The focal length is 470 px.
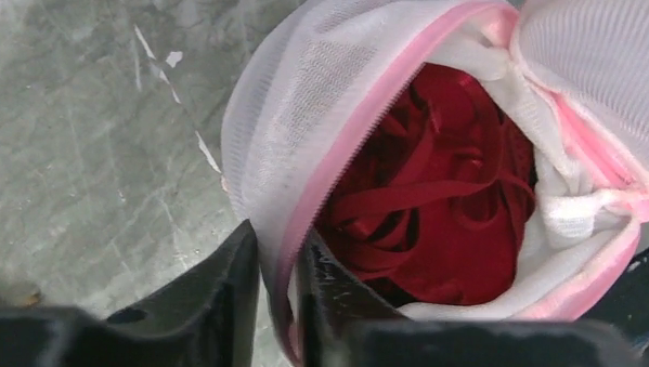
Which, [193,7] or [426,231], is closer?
[426,231]

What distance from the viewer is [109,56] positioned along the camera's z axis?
0.709 ft

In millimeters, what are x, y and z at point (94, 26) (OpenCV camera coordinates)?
(-108, -74, 211)

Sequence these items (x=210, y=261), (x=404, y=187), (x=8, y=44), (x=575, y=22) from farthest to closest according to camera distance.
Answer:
(x=8, y=44), (x=404, y=187), (x=575, y=22), (x=210, y=261)

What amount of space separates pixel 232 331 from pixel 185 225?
16.8 cm

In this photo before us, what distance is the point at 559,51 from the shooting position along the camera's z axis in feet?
0.516

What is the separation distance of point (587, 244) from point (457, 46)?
0.098 m

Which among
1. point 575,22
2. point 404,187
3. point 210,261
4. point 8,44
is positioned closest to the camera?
point 210,261

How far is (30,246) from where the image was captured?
0.226m

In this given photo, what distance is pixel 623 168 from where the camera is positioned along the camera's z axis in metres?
0.184

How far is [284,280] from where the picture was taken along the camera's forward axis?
0.126 m

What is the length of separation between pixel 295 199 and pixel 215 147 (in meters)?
0.131

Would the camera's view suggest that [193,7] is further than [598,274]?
Yes

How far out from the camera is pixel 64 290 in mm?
236

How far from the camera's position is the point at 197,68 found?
0.228m

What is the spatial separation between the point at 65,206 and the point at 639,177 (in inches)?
9.93

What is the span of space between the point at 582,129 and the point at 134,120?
19.7 cm

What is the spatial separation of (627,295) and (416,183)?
250 mm

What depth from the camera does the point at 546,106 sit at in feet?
0.607

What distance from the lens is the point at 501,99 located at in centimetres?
19.2

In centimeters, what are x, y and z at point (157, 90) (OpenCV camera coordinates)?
(-8.3, -4.6, 22.6)

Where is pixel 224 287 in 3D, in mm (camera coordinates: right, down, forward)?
(-19, 20, 89)

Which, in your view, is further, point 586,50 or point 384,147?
point 384,147
